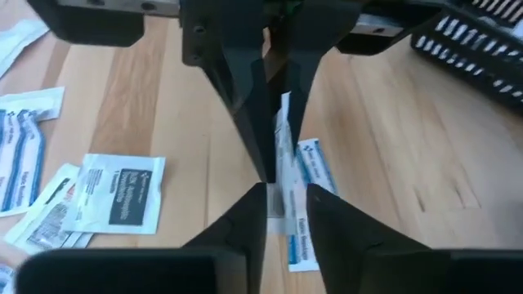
1. If the arm on the image's right takes whichever of the two is further right, which does it take, the small white packet located at (115, 208) or the blue-striped packet located at (24, 180)?
the small white packet
2. To help someone find the blue-striped packet located at (24, 180), should I tell them to look left of the small white packet located at (115, 208) in the image?
yes
